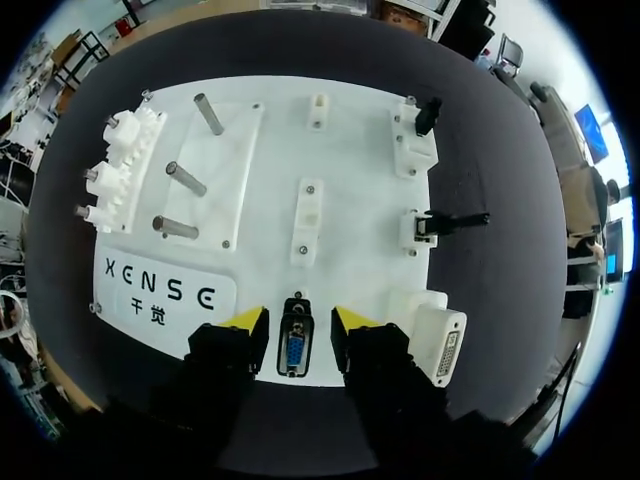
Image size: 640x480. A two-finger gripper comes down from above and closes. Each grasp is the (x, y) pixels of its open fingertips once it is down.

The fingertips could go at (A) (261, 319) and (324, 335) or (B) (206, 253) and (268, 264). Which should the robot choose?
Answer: A

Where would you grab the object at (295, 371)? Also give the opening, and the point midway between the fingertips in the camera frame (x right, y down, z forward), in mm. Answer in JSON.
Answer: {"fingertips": [[261, 322], [326, 330]], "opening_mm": 39, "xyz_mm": [-8, 55, 116]}

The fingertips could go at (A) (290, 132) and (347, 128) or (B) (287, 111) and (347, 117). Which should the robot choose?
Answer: B

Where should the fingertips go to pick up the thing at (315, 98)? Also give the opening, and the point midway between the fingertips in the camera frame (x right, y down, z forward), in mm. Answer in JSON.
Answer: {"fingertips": [[295, 113], [339, 115]], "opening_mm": 35, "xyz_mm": [8, -95, 149]}

